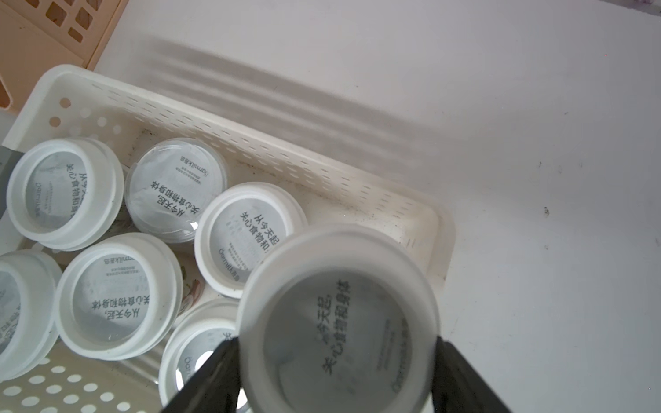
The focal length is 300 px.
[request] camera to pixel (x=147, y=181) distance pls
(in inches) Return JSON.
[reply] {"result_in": 8}
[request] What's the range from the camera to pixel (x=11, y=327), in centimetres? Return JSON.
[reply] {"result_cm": 19}
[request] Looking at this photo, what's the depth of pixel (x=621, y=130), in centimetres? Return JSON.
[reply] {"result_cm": 27}
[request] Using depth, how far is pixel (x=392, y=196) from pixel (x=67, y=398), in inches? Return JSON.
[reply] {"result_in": 10}
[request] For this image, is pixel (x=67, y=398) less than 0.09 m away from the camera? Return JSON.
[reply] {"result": false}
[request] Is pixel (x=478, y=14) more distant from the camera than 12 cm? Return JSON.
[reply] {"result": true}
